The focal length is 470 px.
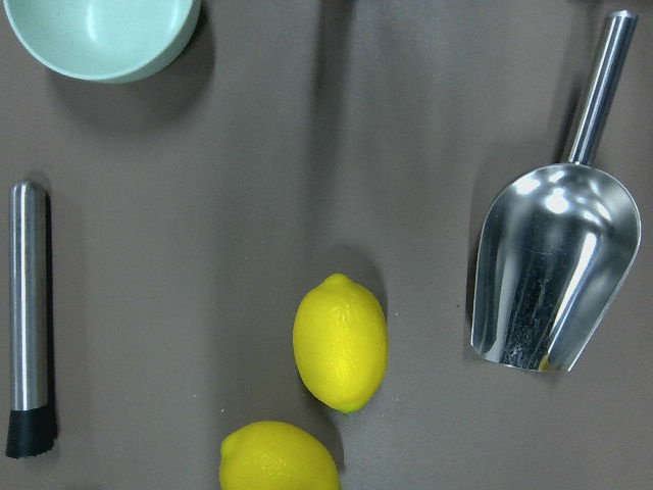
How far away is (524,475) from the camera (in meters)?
0.35

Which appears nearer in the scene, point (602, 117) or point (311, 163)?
point (602, 117)

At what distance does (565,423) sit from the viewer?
34.4 cm

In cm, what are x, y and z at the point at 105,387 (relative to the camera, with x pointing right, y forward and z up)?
(-17.6, 37.2, -11.4)

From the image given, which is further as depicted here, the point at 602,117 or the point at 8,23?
the point at 8,23

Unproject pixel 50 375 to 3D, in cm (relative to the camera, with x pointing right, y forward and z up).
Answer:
(-22.2, 37.6, -10.5)

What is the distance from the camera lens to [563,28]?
338mm

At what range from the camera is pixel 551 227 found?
0.31m

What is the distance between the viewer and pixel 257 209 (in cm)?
35.9

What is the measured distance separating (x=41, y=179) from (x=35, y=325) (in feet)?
0.38

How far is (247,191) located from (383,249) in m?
0.11

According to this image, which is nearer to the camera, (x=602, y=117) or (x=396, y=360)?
(x=602, y=117)

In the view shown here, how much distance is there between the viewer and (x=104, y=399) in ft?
1.22

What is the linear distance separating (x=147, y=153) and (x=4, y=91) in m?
0.13

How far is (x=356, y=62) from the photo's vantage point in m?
0.35

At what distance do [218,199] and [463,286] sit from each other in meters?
0.20

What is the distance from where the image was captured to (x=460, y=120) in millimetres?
346

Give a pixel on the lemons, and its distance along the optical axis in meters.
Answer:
(341, 343), 0.297 meters
